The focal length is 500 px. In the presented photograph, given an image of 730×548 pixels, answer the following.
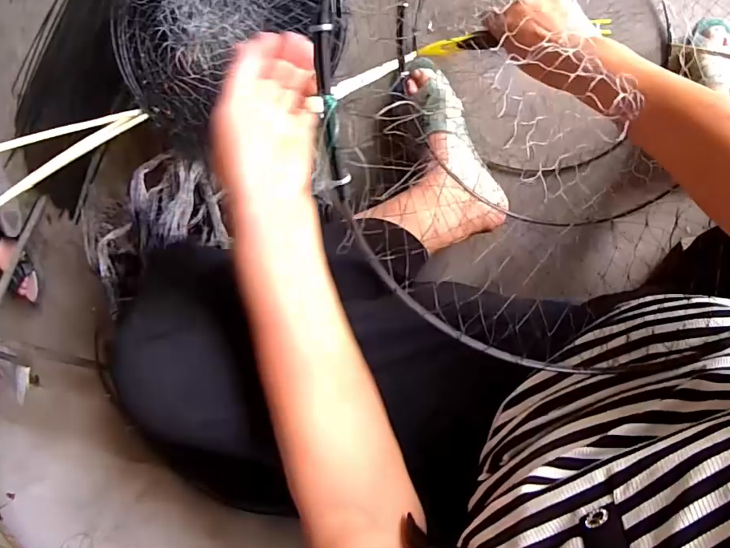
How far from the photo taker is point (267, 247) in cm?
31.7

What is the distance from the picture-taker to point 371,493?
1.012ft

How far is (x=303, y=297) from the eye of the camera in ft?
1.030

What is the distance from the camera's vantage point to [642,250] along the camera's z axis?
0.532 meters

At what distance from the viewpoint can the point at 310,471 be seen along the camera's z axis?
1.006 feet

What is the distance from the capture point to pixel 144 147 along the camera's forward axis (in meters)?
0.711

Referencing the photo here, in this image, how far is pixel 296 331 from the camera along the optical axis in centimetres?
31.0
